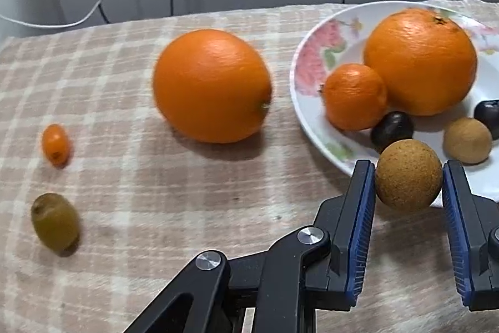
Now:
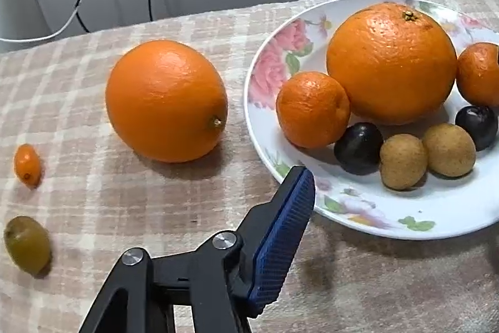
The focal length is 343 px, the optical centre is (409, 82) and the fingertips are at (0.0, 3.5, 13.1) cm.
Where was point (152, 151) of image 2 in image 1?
[199, 133]
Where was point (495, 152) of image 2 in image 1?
out of view
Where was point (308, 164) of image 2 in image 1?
[353, 148]
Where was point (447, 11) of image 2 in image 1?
[465, 19]
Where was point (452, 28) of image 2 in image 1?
[470, 33]
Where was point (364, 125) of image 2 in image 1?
[398, 114]
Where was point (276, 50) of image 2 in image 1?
[315, 46]
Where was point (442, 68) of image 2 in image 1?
[468, 65]
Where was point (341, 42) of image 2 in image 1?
[380, 40]
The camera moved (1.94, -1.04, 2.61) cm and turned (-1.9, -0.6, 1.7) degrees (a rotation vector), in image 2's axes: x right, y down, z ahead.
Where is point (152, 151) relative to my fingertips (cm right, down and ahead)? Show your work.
Match in image 1: (199, 133)
Lens distortion: too large to triangulate
Depth by eye ≈ 13.4 cm
Right of the camera ≈ -13.0 cm
Down from the camera ≈ 3.5 cm
From the fingertips = (right, down, depth) - fingertips = (-13.0, 3.5, 13.4) - (0.0, 3.5, 13.1) = (-13.0, 0.0, 0.3) cm
Between the fingers? no
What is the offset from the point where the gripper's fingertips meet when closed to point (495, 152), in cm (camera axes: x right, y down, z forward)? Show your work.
Match in image 1: out of view, so can't triangulate
Depth by eye ≈ 18.8 cm
Right of the camera ≈ 4.9 cm
Down from the camera ≈ 3.9 cm
From the fingertips = (right, down, depth) - fingertips = (4.9, 3.9, 18.8) - (0.0, 3.5, 13.1) = (4.9, 0.4, 5.7) cm
Between the fingers? no
